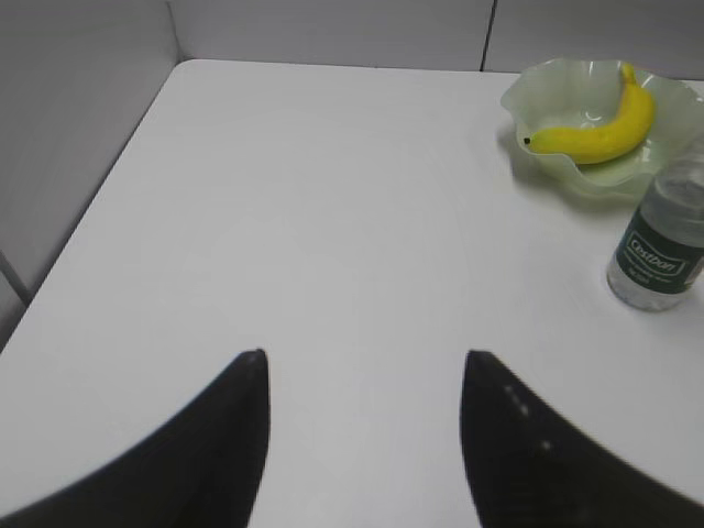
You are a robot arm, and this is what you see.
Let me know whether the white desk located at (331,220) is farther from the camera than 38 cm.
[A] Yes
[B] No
[A] Yes

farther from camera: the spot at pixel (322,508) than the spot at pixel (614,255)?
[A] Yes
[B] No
[B] No

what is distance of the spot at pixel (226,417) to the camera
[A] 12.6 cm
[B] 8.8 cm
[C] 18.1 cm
[B] 8.8 cm

